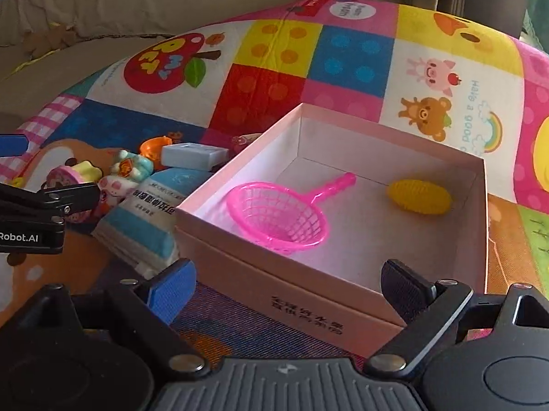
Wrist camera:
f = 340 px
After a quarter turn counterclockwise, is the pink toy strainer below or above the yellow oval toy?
below
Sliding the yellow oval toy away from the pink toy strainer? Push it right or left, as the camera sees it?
right
